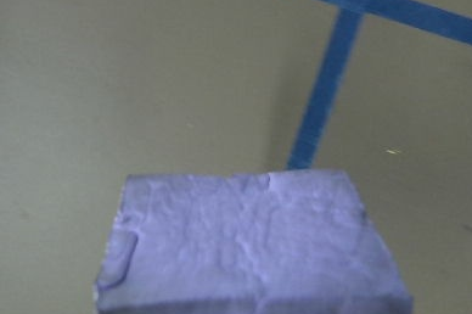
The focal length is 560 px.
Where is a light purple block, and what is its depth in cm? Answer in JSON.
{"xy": [249, 304], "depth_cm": 11.7}
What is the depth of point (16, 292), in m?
0.264
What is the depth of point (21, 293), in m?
0.264
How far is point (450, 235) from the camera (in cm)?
23.8
